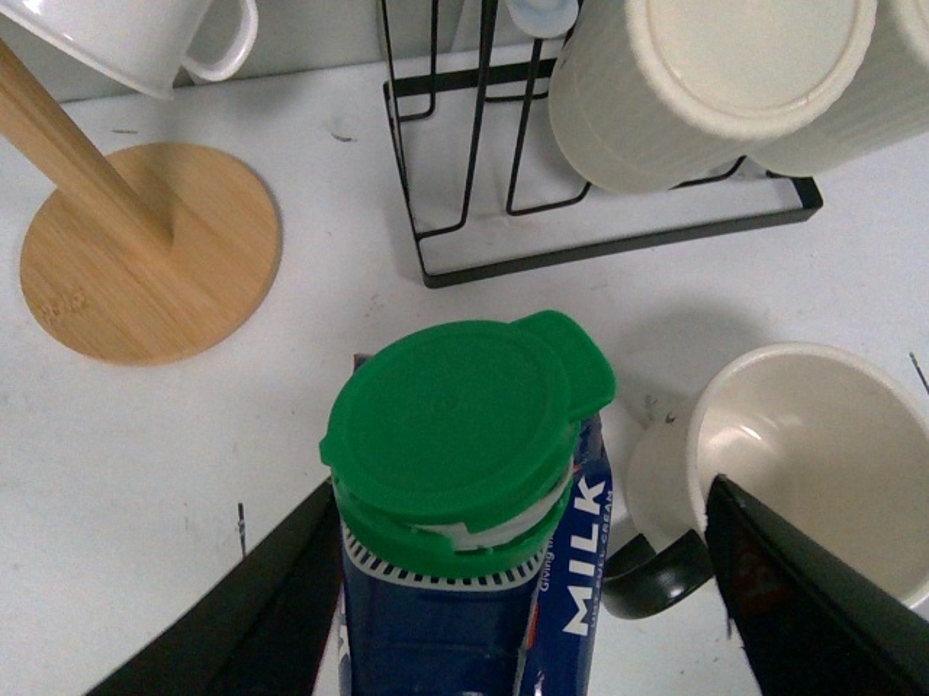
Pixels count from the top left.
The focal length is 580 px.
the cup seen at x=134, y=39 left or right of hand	left
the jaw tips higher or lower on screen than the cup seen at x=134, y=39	lower
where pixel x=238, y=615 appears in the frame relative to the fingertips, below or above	below
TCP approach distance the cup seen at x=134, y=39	13.5 centimetres
